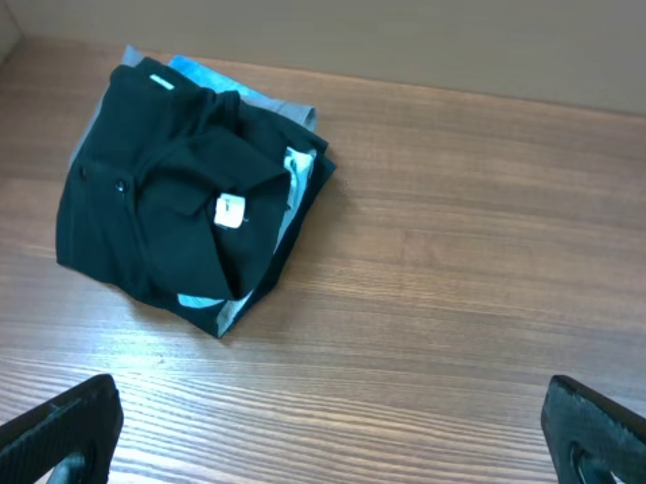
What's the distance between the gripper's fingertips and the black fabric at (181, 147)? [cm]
approx. 35.1 centimetres
